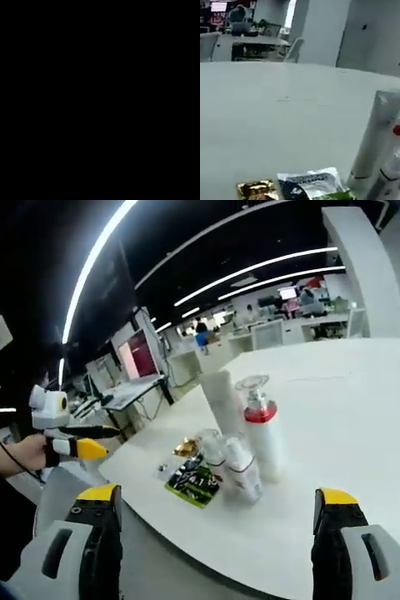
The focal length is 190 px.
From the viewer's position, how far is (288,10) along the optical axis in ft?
19.190

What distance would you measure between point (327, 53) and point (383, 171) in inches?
122.04

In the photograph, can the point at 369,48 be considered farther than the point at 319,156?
Yes

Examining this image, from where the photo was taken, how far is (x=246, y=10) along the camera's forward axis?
14.077 ft

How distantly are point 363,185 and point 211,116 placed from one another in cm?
41.2

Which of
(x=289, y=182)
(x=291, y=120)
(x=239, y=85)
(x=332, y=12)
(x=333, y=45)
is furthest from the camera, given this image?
(x=333, y=45)

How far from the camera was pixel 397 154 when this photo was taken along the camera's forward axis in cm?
21.2

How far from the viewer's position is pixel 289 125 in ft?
1.573

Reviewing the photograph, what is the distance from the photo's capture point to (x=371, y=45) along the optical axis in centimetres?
318.1

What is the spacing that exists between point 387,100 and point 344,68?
3791 mm

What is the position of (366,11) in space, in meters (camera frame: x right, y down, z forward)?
(1.255, -1.841, 3.269)

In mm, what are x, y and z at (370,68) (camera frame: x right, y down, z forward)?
(1275, -602, 3215)

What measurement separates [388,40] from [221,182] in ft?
10.631

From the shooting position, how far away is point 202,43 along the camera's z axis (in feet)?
5.220

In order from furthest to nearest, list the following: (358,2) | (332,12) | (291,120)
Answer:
(358,2), (332,12), (291,120)

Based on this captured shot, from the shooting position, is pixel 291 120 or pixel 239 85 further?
pixel 239 85

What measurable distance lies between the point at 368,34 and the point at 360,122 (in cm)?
319.9

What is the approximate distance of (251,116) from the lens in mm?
495

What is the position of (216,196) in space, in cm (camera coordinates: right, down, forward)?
(-13.9, 14.5, 24.5)

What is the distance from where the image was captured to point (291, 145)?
1.317 ft

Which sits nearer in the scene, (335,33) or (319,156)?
(319,156)

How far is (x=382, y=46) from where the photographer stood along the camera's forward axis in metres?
2.967

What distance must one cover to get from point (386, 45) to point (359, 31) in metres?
0.797
